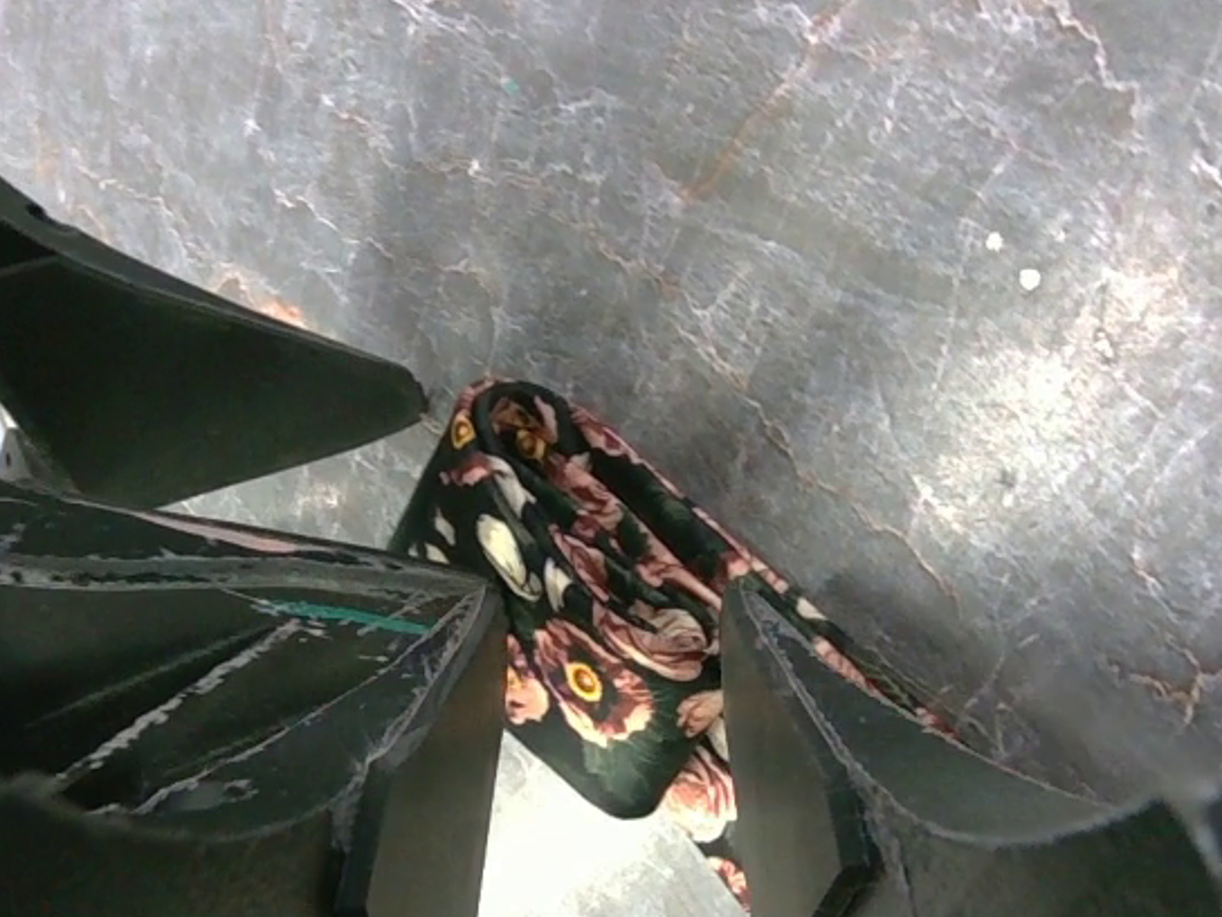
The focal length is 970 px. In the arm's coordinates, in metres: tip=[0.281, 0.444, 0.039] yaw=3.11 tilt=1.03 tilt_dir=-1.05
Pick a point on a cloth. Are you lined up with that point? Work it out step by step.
Cloth: pixel (544, 509)
Spot straight below the gripper: (678, 597)
Error right in the image ≈ -0.016 m
Error up in the image ≈ 0.014 m
Image right, in the arm's axes = (cos(yaw), sin(yaw)) = (cos(3.11), sin(3.11)) = (-1.000, 0.032)
Image up, in the arm's axes = (-sin(yaw), cos(yaw)) = (-0.032, -1.000)
Move = error right · image right + error up · image up = -0.016 · (-1.000, 0.032) + 0.014 · (-0.032, -1.000) = (0.016, -0.015) m
New position = tip + move = (0.281, 0.444) + (0.016, -0.015) = (0.297, 0.429) m
Distance to move = √(0.016² + (-0.015)²) = 0.022 m
Lined up (within 0.02 m)? 0.022 ≥ 0.02, so no
